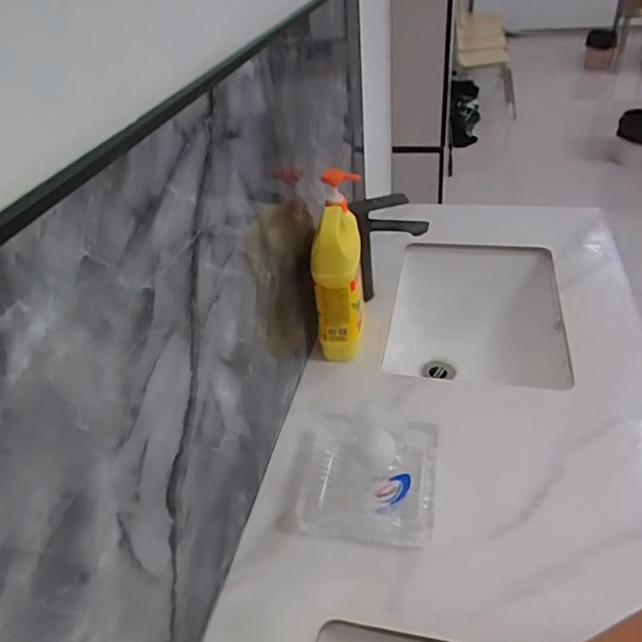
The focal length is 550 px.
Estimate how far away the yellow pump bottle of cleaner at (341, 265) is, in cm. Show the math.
Endpoints: (332, 168), (340, 361)
True size ≈ 28.9 cm
Apparent size = √((340 − 332)² + (361 − 168)²) = 193 px
Distance from the camera = focal length × true size / apparent size = 550 × 28.9 / 193 = 82.4 cm
